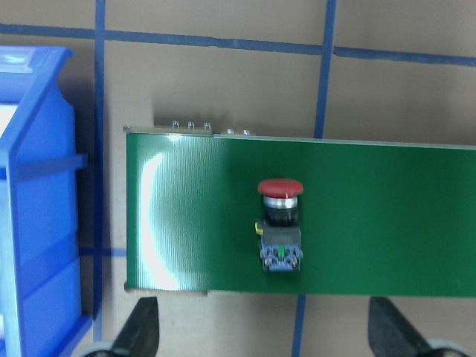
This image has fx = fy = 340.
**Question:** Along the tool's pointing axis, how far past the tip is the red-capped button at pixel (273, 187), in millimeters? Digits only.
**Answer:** 152

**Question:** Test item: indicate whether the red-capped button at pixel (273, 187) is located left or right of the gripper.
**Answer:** right

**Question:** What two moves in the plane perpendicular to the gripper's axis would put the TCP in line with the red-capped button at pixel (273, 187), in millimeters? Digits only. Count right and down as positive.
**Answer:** [16, -33]

